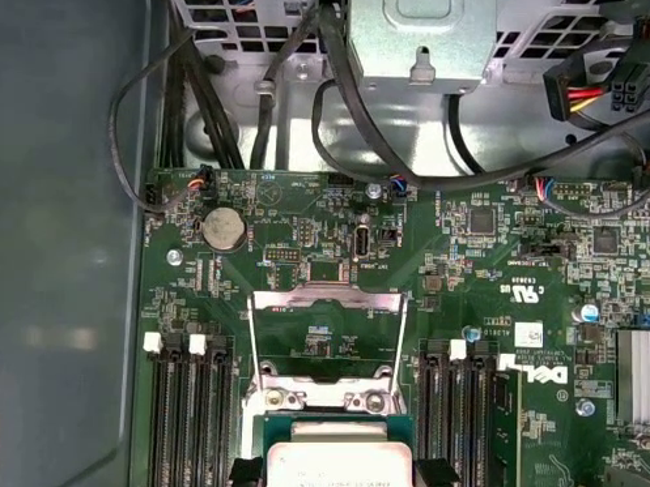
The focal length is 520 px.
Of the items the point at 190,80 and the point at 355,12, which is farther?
the point at 190,80

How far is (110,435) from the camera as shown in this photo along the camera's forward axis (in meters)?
0.219

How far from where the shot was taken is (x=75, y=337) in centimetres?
18.7

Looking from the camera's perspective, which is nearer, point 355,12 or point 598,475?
point 355,12

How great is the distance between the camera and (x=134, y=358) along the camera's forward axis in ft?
0.783

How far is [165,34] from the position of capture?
27.0 centimetres

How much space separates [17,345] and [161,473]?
0.113m

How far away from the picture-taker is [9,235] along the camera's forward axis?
0.146m

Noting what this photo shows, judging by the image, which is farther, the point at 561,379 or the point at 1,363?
the point at 561,379

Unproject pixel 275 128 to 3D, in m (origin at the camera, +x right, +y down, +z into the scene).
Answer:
(-0.026, -0.059, 0.272)

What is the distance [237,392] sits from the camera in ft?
0.779

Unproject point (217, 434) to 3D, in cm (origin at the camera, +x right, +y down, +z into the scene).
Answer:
(-5.0, 8.9, 23.3)

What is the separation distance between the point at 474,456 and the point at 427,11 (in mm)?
185

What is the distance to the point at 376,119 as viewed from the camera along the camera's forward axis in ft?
0.891

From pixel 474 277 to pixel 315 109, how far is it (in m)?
0.107

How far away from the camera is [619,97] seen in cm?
17.3

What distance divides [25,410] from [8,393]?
0.038ft
